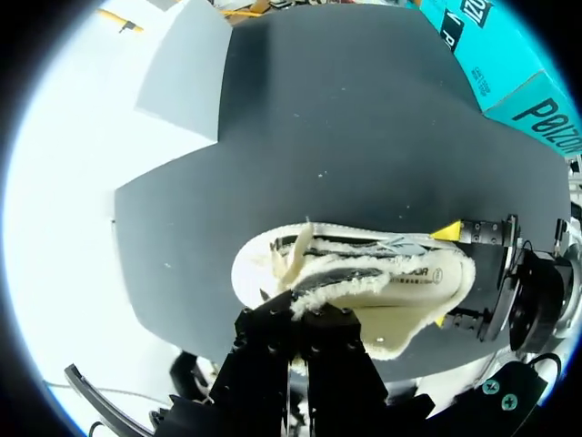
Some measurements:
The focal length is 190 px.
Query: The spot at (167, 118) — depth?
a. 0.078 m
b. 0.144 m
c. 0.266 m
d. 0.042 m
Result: b.
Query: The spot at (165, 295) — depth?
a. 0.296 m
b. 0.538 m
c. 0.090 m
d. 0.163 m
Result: a.
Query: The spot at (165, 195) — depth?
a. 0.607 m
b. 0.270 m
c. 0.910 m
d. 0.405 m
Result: b.
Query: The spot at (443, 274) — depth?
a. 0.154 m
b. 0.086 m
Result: a.
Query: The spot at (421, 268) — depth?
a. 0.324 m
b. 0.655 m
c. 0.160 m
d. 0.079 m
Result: c.
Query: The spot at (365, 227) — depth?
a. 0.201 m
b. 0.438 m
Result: a.
